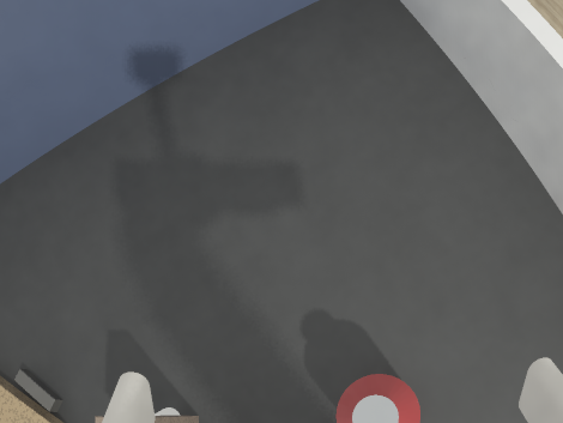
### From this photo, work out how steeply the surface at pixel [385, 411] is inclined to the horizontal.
0 deg

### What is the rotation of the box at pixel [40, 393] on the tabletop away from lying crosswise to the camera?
30 deg

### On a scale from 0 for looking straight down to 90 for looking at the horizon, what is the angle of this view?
24 deg

